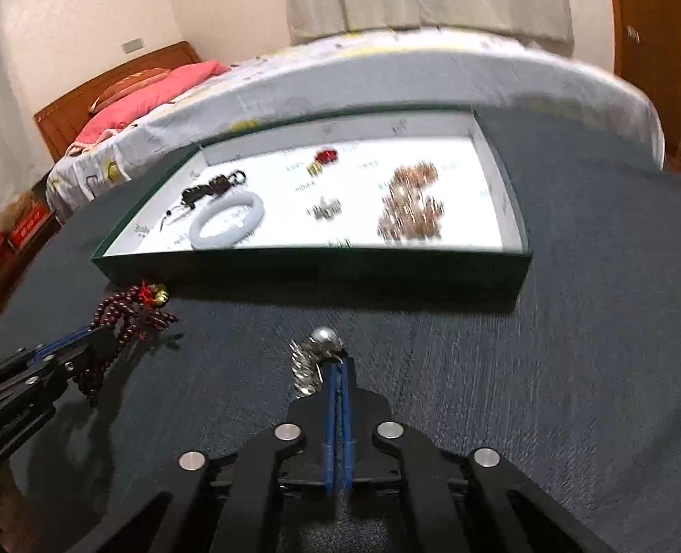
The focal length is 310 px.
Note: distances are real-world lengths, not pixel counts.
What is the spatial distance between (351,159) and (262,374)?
21.3cm

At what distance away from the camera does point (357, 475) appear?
0.063 m

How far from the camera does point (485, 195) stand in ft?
0.656

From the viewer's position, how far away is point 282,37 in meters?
1.528

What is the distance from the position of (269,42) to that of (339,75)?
1.706 meters

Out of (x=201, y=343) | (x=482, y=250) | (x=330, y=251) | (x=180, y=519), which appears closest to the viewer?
(x=180, y=519)

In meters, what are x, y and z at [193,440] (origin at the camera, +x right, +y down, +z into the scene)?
(-0.072, 0.079, 0.122)

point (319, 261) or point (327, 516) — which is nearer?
point (327, 516)

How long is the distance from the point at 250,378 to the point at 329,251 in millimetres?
73

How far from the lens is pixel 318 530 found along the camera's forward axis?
0.287 ft

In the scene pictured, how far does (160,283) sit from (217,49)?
7.553 feet

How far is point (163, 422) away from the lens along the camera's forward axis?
13.1 cm

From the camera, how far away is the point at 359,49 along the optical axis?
1.813ft

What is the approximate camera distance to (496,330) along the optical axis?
13.2 cm

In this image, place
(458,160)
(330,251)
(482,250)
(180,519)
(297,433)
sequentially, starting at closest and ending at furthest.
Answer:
(180,519)
(297,433)
(482,250)
(330,251)
(458,160)

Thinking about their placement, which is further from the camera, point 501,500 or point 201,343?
point 201,343

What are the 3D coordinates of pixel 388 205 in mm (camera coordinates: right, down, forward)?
(31, -46, 195)

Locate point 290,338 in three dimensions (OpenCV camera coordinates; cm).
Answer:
(-2.6, 3.2, 15.3)

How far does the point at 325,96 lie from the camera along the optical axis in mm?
485

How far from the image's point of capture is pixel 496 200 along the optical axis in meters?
0.183

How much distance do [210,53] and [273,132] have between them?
2.178 meters

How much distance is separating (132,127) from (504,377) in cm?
107.8

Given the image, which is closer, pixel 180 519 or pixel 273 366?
pixel 180 519
